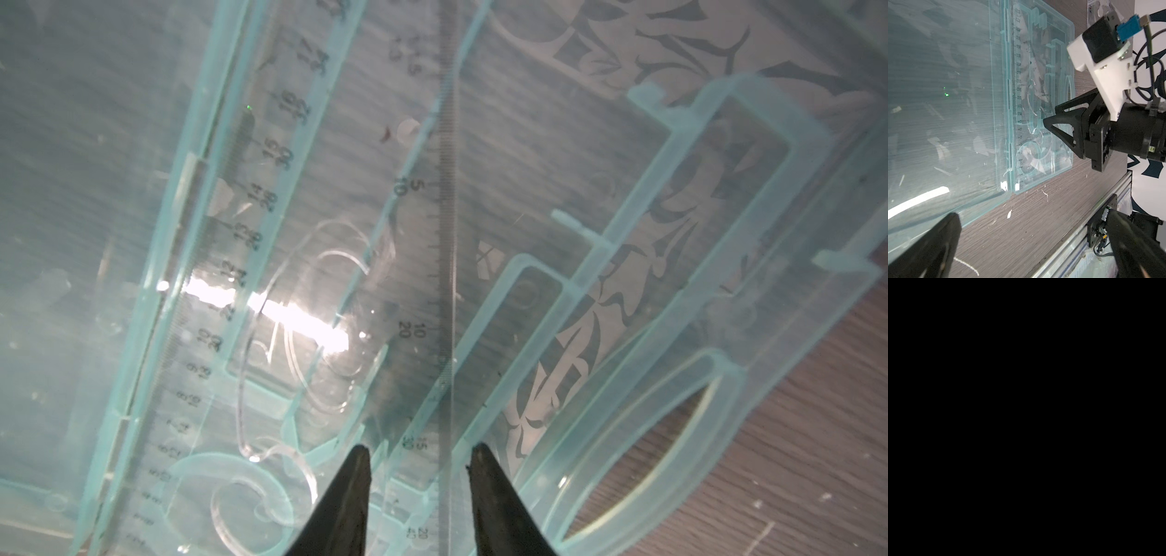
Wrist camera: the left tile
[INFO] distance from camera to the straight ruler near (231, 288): 0.088 m
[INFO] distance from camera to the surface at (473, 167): 0.078 m
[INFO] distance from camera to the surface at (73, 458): 0.109 m
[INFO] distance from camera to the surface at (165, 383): 0.098 m
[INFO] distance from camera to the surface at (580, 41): 0.071 m
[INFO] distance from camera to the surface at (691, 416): 0.096 m
